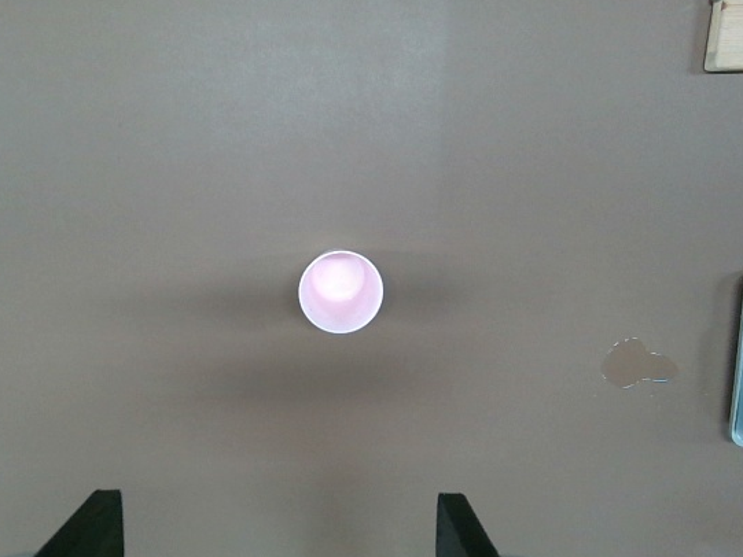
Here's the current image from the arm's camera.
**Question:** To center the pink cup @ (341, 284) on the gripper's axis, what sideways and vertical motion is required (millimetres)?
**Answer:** 36 mm right, then 47 mm up.

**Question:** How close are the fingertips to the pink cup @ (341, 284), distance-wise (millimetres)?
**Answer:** Approximately 406 mm.

